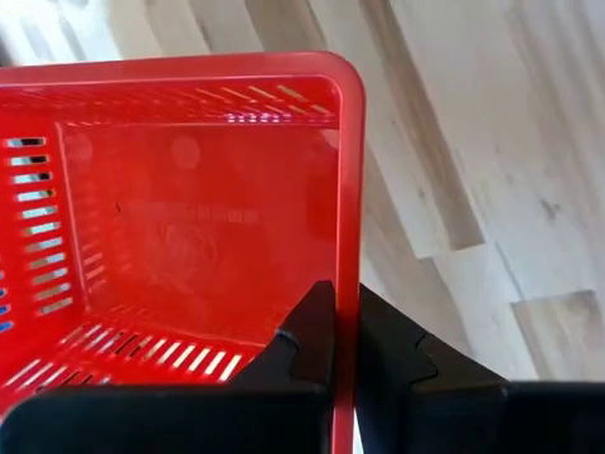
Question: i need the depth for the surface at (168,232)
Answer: ~18.5 centimeters

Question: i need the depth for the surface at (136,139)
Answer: ~18.2 centimeters

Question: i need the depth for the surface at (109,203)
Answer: ~19.3 centimeters

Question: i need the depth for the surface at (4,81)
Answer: ~10.9 centimeters

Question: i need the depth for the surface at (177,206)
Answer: ~18.1 centimeters

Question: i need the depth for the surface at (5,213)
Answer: ~17.7 centimeters

